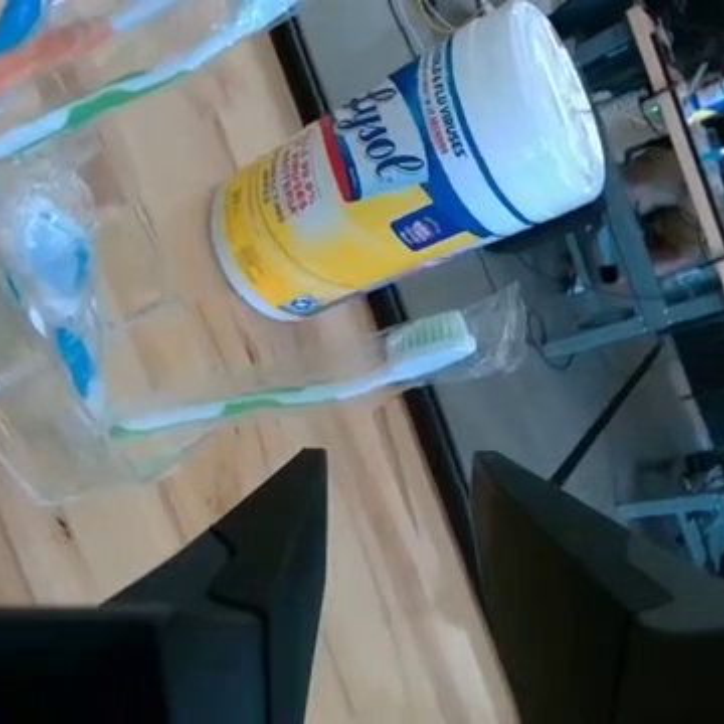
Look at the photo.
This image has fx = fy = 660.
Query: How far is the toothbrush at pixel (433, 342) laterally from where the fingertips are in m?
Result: right 0.020 meters
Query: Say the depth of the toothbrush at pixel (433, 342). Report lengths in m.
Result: 0.213 meters
